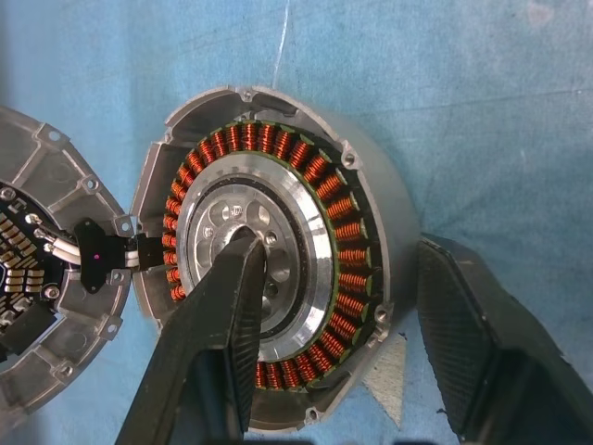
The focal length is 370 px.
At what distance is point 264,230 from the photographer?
10.3cm

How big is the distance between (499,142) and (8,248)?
133 mm

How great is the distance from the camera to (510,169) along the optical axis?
8.9cm

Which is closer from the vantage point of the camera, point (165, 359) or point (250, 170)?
point (165, 359)

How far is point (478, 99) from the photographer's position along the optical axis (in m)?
0.091

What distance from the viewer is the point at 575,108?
3.18 inches

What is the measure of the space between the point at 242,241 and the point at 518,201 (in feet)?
0.230

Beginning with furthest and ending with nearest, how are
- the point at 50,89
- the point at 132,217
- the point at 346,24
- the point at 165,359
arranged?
the point at 50,89
the point at 132,217
the point at 346,24
the point at 165,359

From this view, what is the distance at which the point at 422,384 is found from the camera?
4.38 inches

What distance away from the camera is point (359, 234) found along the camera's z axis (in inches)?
3.59

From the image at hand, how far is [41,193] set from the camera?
102 millimetres

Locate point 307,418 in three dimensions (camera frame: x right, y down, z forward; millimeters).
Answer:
(2, 52, 97)

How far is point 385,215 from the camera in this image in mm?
88

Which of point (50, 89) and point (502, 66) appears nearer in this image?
point (502, 66)

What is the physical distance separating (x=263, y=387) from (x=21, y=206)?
3.43 inches

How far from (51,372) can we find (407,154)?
119mm

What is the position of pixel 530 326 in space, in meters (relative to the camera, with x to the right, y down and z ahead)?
(0.041, 0.019, 0.065)

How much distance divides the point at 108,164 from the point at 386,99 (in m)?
0.163

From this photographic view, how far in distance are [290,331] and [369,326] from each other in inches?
0.90

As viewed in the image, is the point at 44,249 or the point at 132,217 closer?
the point at 44,249

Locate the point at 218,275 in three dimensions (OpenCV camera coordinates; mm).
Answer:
(-18, 12, 82)

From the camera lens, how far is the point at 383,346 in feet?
0.316

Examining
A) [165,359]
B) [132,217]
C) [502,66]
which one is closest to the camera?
[165,359]
